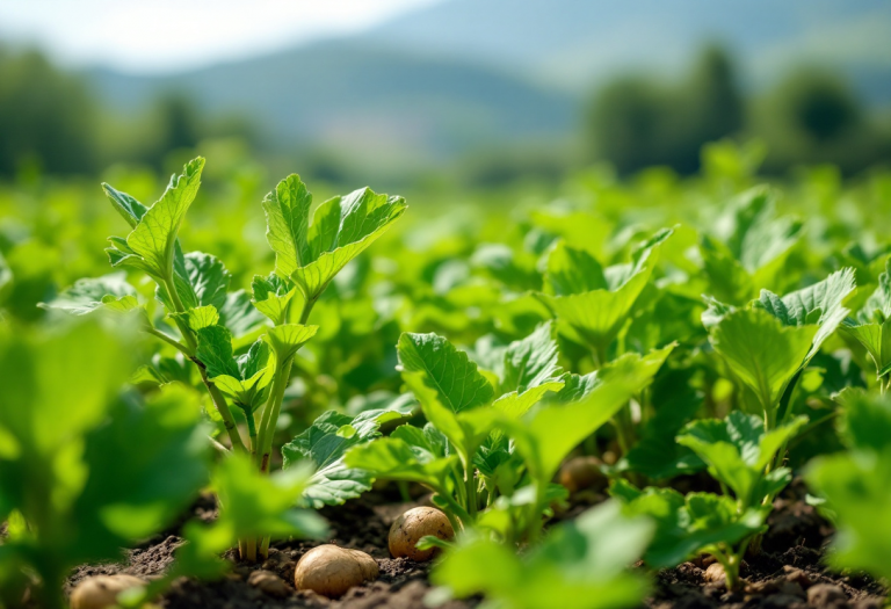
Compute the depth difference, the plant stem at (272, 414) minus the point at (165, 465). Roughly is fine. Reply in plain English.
Roughly 0.20 metres farther from the camera.
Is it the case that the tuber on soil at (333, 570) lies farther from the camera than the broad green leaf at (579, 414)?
Yes.
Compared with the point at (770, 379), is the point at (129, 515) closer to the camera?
Yes.
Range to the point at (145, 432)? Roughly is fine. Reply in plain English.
Depth: 0.67 metres.
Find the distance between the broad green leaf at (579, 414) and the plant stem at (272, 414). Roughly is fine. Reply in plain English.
My estimate is 0.29 metres.
